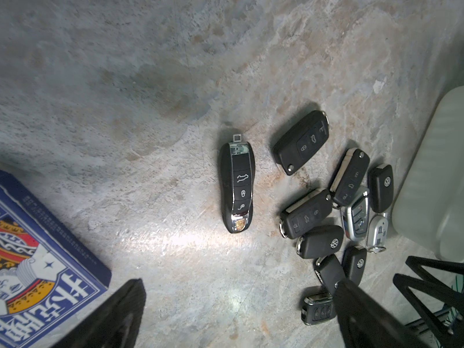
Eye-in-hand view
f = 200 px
If horizontal pixel positions are counted from the image's right edge, is the chrome-trimmed car key at (303, 215)'s value smaller or larger than the gripper's?
Answer:
Smaller
To drag the slim black key at (305, 138) toward the middle of the image, which side of it do you hold, right or left?
Answer:
Left
